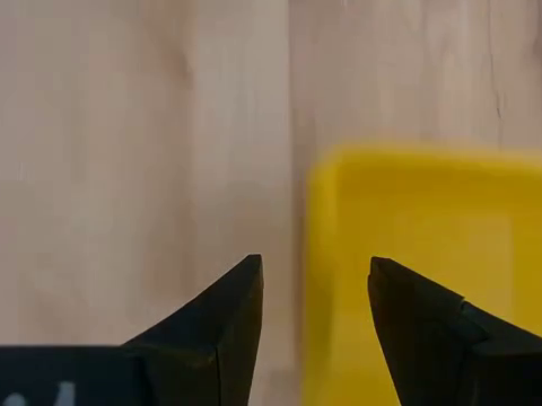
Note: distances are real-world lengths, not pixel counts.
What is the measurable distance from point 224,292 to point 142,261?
0.323ft

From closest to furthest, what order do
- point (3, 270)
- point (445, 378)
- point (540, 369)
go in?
point (540, 369)
point (445, 378)
point (3, 270)

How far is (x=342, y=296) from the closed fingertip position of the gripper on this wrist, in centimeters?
6.9

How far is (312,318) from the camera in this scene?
16.9 cm

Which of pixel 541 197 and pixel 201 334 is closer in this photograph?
pixel 201 334

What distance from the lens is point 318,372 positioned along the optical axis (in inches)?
6.61

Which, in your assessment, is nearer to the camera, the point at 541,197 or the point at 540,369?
the point at 540,369

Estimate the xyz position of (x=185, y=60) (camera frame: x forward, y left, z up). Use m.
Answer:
(0.171, 0.040, 0.067)

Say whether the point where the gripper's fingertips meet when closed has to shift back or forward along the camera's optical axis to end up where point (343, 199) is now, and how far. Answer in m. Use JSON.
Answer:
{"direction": "forward", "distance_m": 0.063}

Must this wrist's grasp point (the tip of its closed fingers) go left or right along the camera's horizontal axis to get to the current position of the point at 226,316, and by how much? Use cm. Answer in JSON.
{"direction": "left", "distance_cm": 2.4}

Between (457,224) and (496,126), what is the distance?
5.6 cm

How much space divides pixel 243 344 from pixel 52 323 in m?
0.124

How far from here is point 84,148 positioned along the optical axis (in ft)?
0.544

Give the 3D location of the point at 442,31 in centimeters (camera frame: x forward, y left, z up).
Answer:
(18.2, -8.8, 8.8)

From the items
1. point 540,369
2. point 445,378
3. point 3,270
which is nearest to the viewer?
point 540,369

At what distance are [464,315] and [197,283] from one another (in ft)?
0.404

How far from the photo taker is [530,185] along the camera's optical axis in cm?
17.5

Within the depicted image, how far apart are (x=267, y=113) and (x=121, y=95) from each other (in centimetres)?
6.7

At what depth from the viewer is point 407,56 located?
18.0cm

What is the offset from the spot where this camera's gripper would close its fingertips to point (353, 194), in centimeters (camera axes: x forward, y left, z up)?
(6.3, -2.4, 2.3)

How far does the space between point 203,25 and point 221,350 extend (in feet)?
0.514

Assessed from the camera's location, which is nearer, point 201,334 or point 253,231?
point 201,334

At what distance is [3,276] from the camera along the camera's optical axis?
0.528 feet

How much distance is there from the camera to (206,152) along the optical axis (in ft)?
0.558

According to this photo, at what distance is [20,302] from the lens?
0.161m

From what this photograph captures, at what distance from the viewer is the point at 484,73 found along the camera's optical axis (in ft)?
0.600

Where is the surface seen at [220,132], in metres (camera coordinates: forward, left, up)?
(0.171, 0.023, 0.033)
